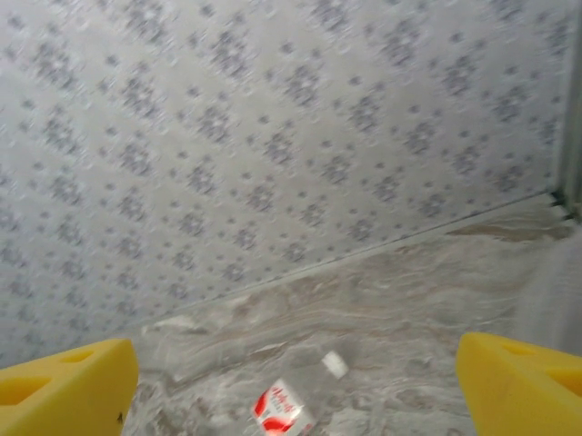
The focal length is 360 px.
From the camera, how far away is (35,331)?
70.1 cm

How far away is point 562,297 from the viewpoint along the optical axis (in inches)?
16.64

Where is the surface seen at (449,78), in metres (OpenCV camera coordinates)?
(0.186, -0.165, 0.416)

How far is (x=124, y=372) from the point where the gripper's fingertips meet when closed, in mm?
44

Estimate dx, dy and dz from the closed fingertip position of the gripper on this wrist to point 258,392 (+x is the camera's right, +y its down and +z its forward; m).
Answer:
(-0.048, 0.208, 0.400)

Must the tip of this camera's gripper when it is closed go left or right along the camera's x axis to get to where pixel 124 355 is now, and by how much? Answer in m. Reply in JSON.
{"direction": "left", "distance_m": 0.043}

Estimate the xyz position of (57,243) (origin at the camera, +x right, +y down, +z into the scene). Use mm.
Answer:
(-363, 40, 545)

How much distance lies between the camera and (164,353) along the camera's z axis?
0.606m

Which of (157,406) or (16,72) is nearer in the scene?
(16,72)

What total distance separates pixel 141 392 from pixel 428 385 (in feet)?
1.449

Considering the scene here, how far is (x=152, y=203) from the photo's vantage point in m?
0.505

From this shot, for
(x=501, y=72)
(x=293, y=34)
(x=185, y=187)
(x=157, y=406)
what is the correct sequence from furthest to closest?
(x=157, y=406)
(x=185, y=187)
(x=501, y=72)
(x=293, y=34)

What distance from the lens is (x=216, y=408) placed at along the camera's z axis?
502 millimetres

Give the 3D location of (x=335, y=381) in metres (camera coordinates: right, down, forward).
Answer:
(0.056, 0.214, 0.462)

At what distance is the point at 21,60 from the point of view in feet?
1.203

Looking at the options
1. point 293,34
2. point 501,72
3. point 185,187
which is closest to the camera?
point 293,34

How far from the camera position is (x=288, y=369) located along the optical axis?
1.640ft

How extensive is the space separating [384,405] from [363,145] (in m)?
0.324

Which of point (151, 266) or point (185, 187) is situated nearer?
point (185, 187)

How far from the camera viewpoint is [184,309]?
2.168 ft

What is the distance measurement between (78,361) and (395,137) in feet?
1.474

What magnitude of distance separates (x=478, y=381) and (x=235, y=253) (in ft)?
1.723

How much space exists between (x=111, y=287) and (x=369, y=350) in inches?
17.86

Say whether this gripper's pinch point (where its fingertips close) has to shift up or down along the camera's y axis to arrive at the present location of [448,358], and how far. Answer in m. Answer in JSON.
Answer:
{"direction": "down", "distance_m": 0.135}

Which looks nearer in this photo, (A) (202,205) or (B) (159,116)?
(B) (159,116)

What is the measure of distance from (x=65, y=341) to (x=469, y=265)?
779mm

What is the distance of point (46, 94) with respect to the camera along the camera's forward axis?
39.1cm
